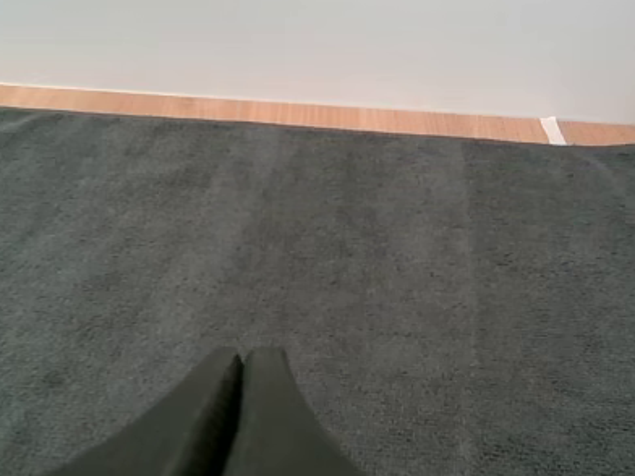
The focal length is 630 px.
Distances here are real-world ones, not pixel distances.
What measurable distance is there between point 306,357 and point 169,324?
0.07 m

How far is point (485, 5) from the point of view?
1.378ft

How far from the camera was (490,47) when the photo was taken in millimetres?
439

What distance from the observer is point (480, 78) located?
45.4cm

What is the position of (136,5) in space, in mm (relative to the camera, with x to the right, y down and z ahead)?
(-128, -165, 436)

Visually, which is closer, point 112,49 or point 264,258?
point 264,258

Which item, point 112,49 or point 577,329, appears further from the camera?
point 112,49

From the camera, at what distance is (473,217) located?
0.37 meters

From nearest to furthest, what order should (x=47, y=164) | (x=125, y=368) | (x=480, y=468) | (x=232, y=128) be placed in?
(x=480, y=468) → (x=125, y=368) → (x=47, y=164) → (x=232, y=128)

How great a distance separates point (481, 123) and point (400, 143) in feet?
0.25

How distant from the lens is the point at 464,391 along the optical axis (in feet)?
0.89

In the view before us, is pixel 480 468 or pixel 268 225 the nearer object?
pixel 480 468

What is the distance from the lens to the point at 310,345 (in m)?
0.29

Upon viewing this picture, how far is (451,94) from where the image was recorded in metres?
0.47

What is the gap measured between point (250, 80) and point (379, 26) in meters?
0.10

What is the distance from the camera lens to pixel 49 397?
26.0cm

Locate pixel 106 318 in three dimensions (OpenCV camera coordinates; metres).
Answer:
(-0.099, 0.037, 0.296)

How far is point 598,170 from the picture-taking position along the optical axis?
41.3 centimetres

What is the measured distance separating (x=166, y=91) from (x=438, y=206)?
234 millimetres

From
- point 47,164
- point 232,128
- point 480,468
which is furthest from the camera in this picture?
point 232,128

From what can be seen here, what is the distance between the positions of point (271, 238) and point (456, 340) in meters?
0.11

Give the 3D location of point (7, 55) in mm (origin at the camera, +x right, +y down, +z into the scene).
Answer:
(-234, -138, 466)

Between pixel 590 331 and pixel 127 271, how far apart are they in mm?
230
